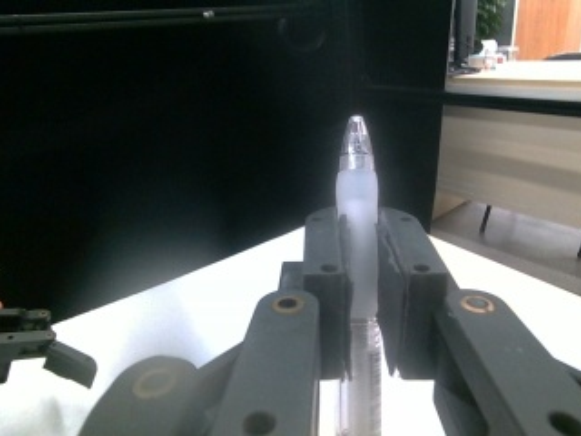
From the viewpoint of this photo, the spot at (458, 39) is 162.0cm away.
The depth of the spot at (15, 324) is 30.9cm.
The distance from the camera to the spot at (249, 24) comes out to 105.2cm.
